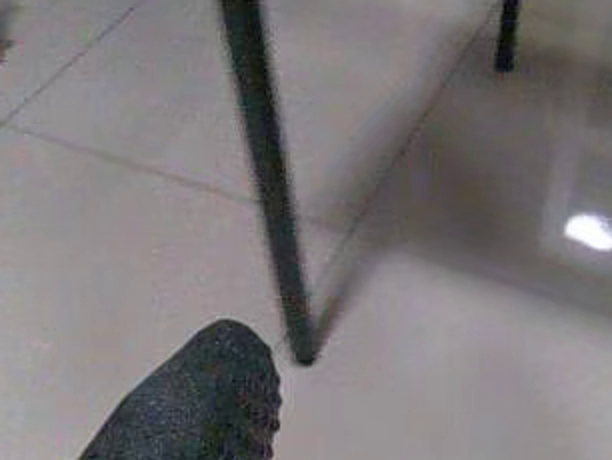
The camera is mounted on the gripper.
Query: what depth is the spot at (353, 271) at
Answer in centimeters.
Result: The camera is 91.2cm from the spot at (353, 271).
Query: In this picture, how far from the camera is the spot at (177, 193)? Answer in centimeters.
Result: The depth is 100.8cm.
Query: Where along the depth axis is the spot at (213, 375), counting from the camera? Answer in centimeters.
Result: I'd say 8.4cm.
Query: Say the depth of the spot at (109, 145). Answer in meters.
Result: The depth is 1.071m.
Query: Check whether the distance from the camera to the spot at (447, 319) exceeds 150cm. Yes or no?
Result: no
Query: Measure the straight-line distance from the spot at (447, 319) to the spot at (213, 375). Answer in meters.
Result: Best guess: 0.799m.
